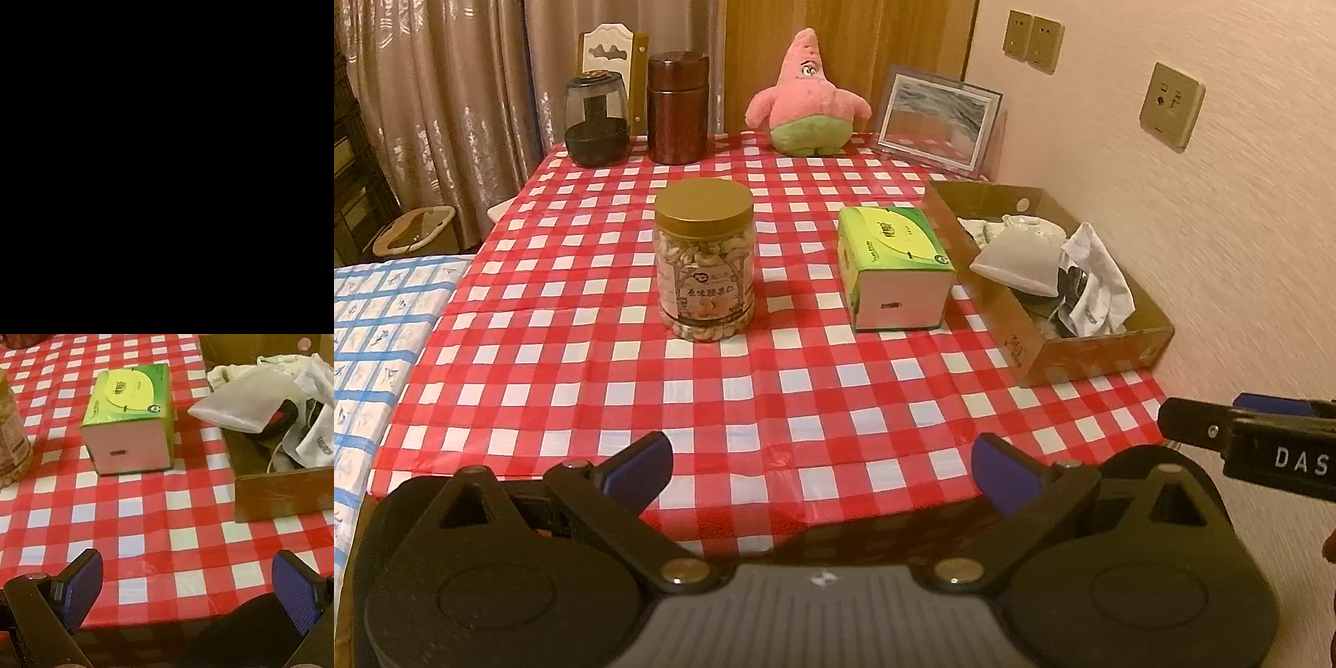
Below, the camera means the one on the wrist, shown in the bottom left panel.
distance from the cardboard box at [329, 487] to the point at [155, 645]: 9.1 in
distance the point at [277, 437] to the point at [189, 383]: 9.3 in
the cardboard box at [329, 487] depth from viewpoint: 15.2 in
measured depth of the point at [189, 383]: 24.2 in
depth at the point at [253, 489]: 15.0 in
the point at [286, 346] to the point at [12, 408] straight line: 17.3 in
